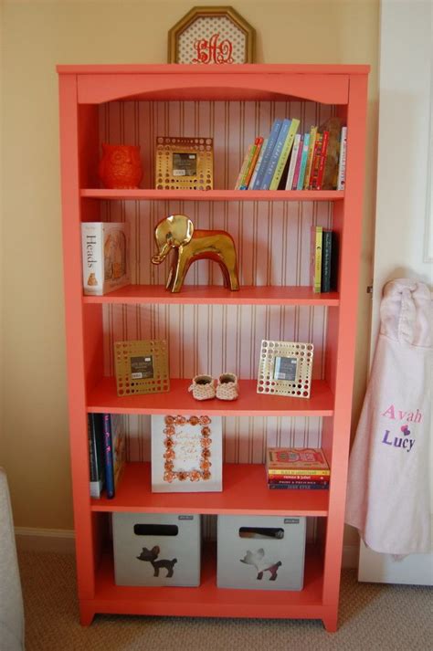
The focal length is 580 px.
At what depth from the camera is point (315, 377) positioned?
2.09 metres

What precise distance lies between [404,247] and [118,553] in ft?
4.68

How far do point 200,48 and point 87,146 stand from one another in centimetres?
51

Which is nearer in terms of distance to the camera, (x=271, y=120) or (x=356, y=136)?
(x=356, y=136)

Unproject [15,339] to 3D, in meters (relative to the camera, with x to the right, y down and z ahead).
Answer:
(-0.76, 0.05, 2.18)

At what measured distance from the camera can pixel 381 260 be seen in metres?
1.97

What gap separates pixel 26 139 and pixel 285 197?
976mm

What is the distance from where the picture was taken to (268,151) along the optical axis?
1702 mm

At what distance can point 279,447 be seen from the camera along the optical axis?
2143 mm

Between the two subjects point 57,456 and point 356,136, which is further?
point 57,456

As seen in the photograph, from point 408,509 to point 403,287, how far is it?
752mm

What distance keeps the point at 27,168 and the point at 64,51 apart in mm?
416

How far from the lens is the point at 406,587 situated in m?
2.14

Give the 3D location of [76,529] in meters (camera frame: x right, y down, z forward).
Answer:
(-0.46, 0.66, 1.87)

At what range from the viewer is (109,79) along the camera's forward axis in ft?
5.35

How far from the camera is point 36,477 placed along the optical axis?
7.50 ft

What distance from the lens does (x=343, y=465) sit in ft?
5.93

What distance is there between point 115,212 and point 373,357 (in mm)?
1035

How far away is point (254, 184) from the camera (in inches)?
67.8

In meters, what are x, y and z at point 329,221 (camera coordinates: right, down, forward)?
(0.39, -0.36, 2.00)
